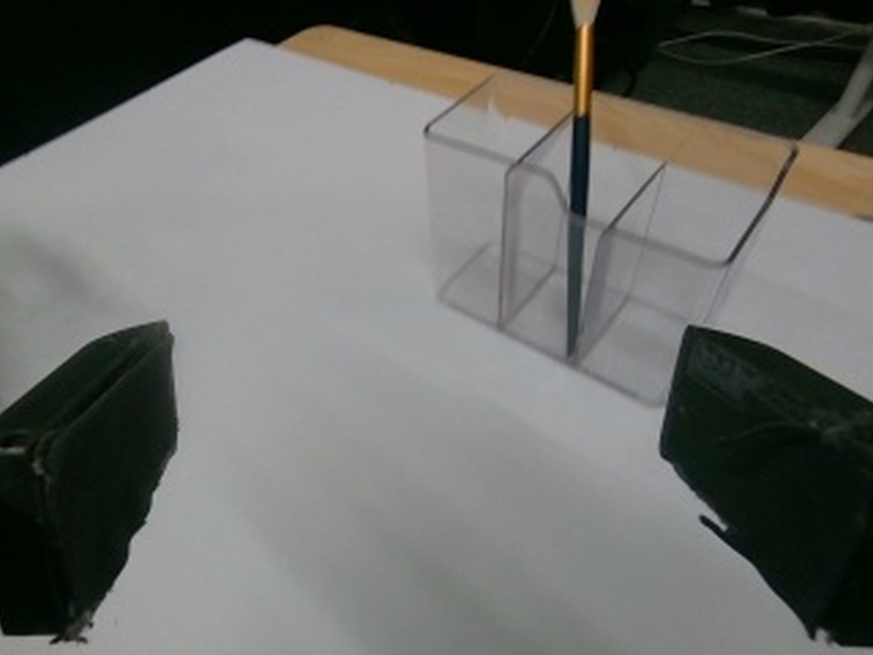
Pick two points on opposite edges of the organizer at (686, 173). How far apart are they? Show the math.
Real size ~ 12.8 cm
Opposite edges: (427, 131), (732, 279)
Size in pixels = sqrt((732 - 427)**2 + (279 - 131)**2) = 339 px
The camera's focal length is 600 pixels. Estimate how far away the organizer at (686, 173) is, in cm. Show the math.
Distance from the camera = focal length * real size / size in pixels = 600 * 12.8 / 339 = 22.7 cm
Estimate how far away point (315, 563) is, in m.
0.24
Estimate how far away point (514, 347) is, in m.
0.30
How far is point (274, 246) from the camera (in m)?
0.37
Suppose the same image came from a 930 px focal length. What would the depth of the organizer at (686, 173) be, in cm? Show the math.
Distance from the camera = focal length * real size / size in pixels = 930 * 12.8 / 339 = 35.1 cm
